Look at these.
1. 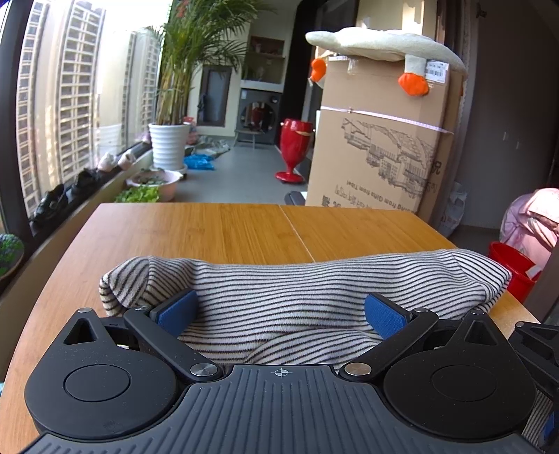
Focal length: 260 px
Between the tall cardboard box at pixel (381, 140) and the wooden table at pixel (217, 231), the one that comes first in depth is the wooden table.
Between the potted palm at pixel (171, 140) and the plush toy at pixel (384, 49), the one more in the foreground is the plush toy.
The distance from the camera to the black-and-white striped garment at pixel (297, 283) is 14.9 cm.
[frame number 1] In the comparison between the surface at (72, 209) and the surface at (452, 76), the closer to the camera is the surface at (452, 76).
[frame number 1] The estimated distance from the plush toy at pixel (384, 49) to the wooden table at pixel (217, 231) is 67.3 cm.
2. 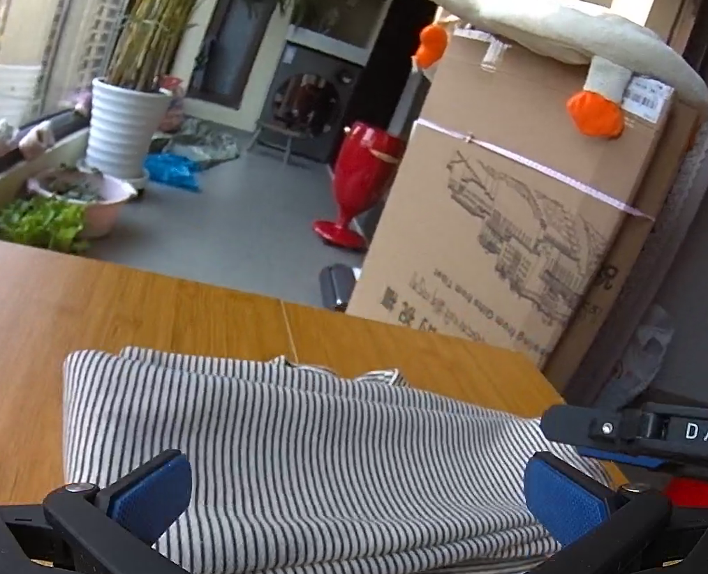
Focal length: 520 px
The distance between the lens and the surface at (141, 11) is 166.2 cm.
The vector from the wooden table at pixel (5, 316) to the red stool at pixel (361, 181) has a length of 191.8 cm.
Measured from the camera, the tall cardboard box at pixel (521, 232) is 81.8 cm away.
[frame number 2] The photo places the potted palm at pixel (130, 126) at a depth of 176.5 cm.
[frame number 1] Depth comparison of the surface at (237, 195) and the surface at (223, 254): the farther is the surface at (237, 195).
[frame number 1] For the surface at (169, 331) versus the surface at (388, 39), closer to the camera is the surface at (169, 331).
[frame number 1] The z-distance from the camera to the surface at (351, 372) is 5.8 cm.
